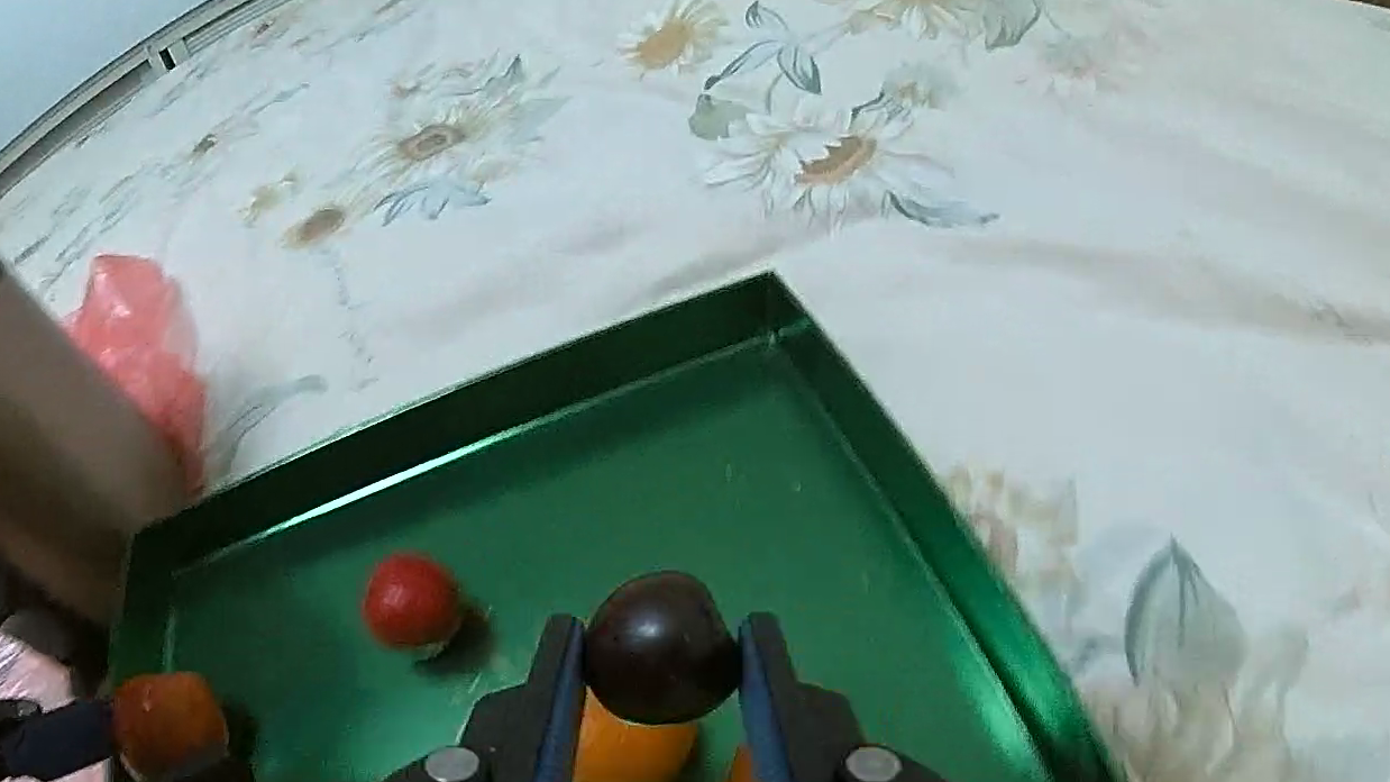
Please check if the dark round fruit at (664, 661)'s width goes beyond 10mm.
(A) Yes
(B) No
(A) Yes
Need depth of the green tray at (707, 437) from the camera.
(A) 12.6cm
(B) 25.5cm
(B) 25.5cm
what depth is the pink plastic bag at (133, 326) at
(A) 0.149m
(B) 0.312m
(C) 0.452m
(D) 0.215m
(B) 0.312m
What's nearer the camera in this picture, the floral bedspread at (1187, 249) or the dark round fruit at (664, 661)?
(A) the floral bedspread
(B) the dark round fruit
(B) the dark round fruit
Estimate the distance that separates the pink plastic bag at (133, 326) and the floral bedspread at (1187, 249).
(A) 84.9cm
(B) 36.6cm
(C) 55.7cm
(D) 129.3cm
(C) 55.7cm
